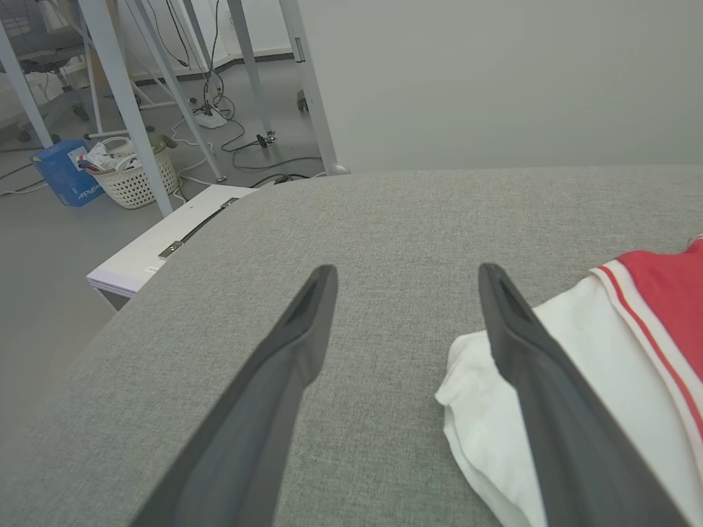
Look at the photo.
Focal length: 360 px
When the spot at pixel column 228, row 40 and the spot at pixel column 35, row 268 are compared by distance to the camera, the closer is the spot at pixel column 35, row 268.
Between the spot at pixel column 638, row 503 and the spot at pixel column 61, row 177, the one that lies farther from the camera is the spot at pixel column 61, row 177.
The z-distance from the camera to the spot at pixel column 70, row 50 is 1.9 m.
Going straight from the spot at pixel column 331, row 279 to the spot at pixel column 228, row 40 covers 3.0 m.
